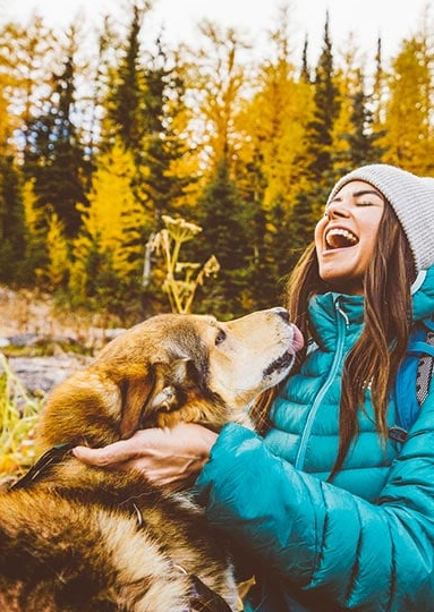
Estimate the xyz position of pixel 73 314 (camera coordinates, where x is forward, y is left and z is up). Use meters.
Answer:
(14.28, 3.78, -0.21)

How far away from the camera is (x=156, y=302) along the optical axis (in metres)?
14.3

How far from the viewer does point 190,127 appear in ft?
60.6

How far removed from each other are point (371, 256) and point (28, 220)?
68.4 ft

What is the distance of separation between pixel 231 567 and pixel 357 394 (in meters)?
0.71

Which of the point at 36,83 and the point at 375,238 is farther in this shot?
the point at 36,83

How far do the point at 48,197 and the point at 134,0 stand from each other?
8484mm

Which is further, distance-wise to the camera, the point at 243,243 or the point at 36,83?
the point at 36,83

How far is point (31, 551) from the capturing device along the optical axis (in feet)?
4.42

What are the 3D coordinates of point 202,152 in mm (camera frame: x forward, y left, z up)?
(18672, 502, 5439)

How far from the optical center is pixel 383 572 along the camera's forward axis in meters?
1.25

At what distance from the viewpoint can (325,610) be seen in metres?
1.48

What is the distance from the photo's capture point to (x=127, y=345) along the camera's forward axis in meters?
1.99

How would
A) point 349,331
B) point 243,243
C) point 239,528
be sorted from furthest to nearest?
point 243,243, point 349,331, point 239,528

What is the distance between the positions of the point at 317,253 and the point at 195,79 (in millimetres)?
19721

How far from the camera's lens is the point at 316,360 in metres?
1.99

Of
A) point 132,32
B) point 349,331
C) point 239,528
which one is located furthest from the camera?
point 132,32

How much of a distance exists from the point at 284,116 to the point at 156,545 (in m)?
21.4

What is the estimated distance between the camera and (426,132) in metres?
17.3

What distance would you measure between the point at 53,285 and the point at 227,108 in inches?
360

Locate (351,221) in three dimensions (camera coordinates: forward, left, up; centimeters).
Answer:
(199, -52, 32)

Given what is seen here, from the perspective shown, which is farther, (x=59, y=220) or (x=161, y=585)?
(x=59, y=220)

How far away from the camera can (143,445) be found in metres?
1.58
